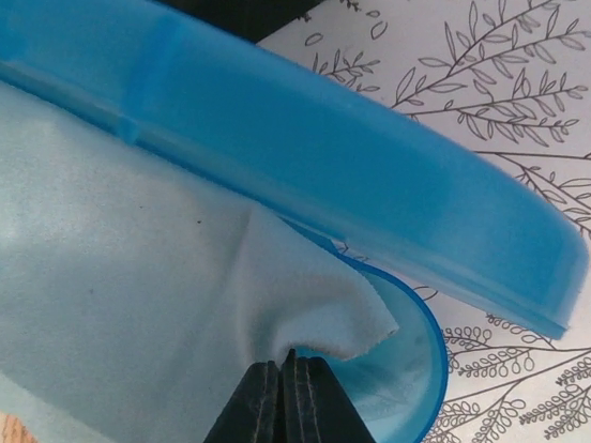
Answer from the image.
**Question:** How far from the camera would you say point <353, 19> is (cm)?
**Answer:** 11.9 cm

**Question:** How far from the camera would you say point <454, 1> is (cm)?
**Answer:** 11.6 cm

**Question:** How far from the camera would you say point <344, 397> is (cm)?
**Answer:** 7.4 cm

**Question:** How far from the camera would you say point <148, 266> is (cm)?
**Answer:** 10.9 cm

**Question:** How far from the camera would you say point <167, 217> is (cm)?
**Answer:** 10.5 cm

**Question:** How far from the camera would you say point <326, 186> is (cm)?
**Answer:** 4.8 cm

